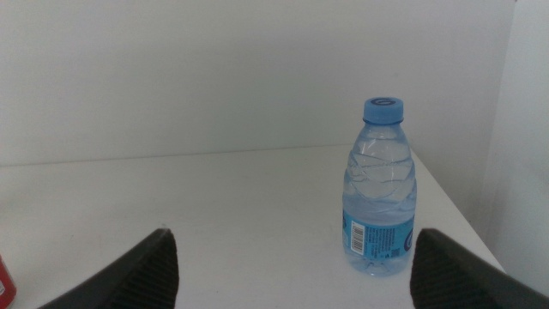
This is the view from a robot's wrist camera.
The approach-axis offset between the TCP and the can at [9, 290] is 0.186 meters.
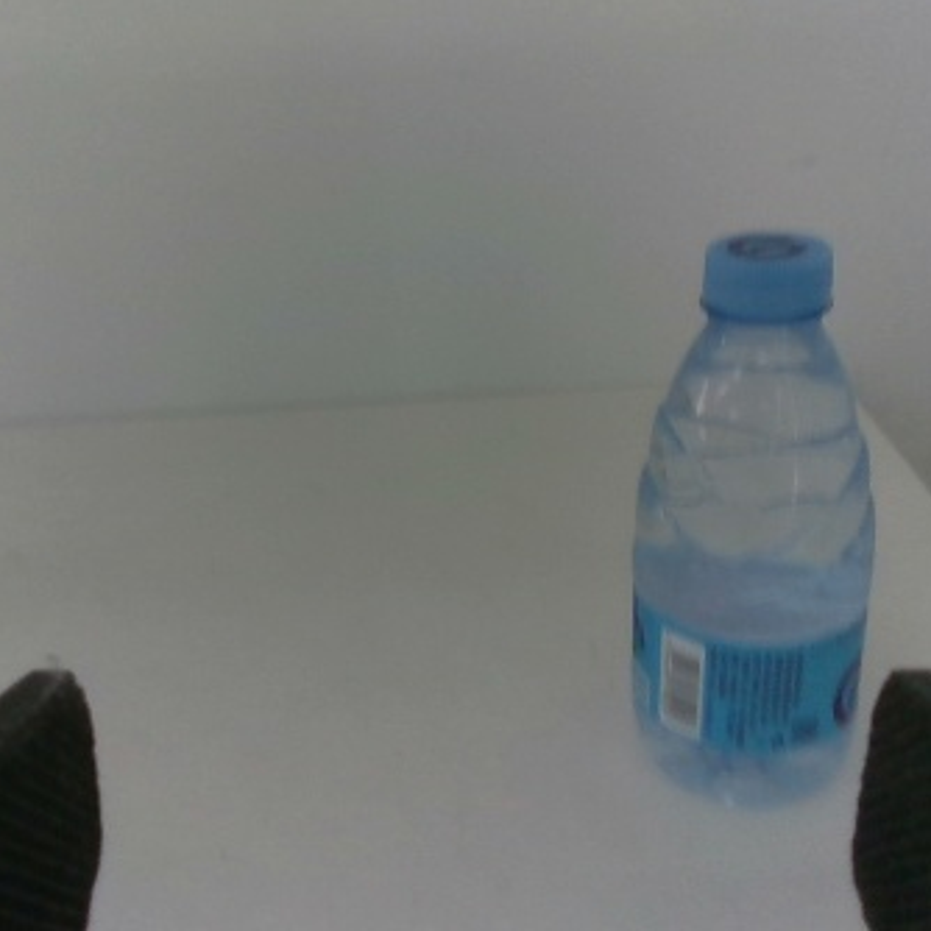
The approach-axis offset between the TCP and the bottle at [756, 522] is 0.205 meters.
